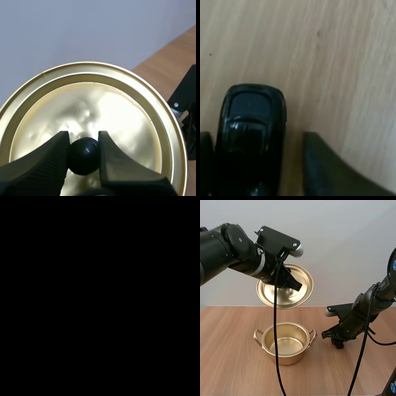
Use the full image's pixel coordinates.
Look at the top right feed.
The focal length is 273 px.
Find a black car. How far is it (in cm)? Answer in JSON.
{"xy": [248, 123], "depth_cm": 10.8}
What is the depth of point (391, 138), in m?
0.125
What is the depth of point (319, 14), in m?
0.135
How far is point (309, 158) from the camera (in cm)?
9.5
